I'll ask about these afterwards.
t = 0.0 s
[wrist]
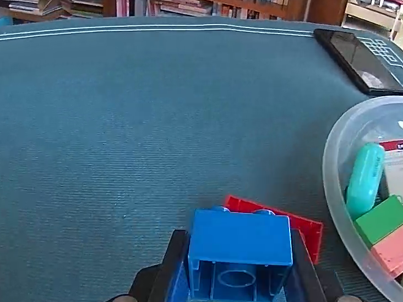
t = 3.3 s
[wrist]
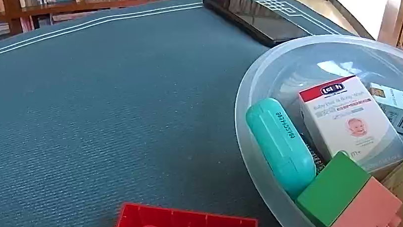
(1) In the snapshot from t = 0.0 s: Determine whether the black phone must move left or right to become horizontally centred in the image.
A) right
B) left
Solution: B
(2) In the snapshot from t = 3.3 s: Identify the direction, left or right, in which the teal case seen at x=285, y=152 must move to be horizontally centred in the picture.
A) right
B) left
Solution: B
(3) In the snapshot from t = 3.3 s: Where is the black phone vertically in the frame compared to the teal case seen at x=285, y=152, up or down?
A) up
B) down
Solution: A
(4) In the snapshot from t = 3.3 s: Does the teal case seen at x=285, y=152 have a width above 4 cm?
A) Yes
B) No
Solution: B
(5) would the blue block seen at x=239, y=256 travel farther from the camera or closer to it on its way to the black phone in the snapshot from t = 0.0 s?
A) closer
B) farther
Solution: B
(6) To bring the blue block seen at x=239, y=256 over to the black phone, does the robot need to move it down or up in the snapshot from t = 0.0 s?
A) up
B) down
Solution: A
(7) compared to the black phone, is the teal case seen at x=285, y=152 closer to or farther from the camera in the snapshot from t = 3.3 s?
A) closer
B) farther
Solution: A
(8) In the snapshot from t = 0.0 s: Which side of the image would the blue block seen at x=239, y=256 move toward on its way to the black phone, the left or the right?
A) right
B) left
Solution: A
